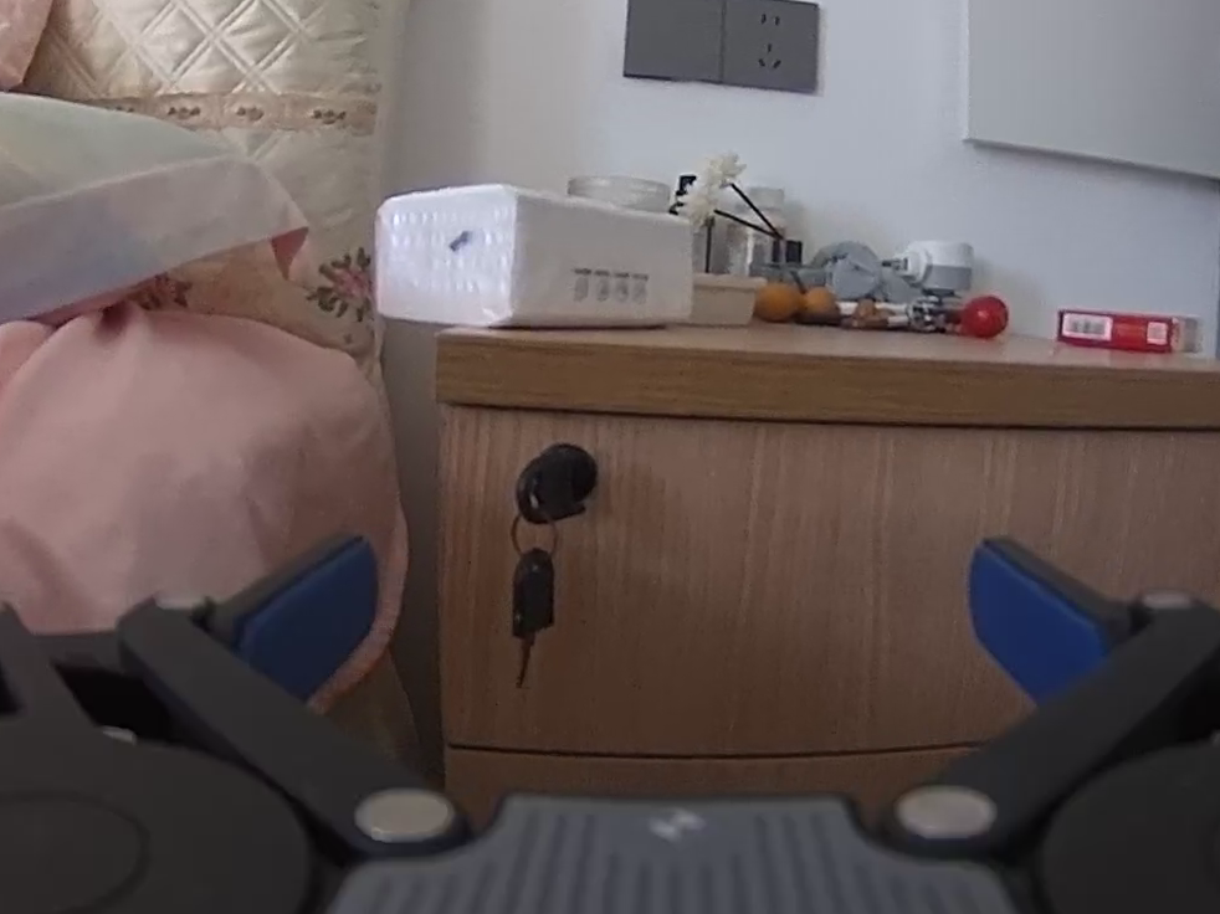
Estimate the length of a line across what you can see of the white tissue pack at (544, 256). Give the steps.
True size ≈ 15.8 cm
Edges: (375, 253), (691, 259)
Size in the image = √((691 − 375)² + (259 − 253)²) = 316 px
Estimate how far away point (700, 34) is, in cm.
78.9
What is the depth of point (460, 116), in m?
0.77
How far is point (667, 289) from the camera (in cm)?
46.0
